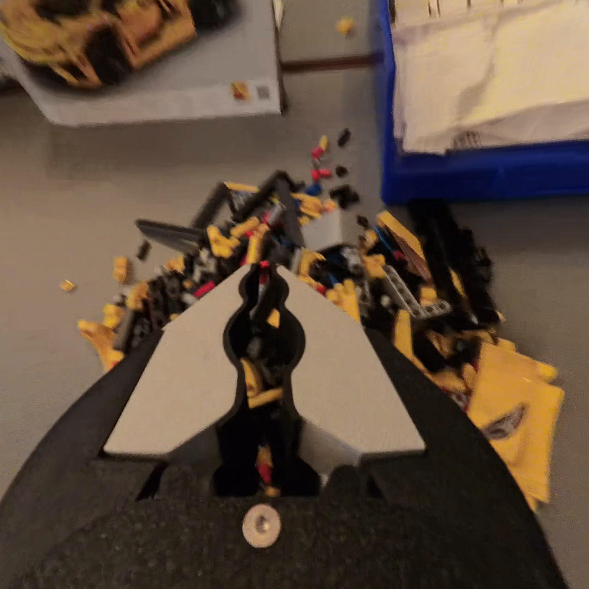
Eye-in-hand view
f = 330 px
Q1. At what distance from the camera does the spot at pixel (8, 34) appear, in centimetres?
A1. That's 27.5cm.

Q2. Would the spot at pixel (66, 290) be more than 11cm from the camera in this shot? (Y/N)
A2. Y

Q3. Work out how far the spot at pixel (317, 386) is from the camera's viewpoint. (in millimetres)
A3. 78mm or so.

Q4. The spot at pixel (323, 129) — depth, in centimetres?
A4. 30.1cm.

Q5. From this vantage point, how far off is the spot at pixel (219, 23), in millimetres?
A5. 268mm, roughly.

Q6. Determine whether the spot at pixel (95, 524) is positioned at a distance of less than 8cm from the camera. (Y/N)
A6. Y

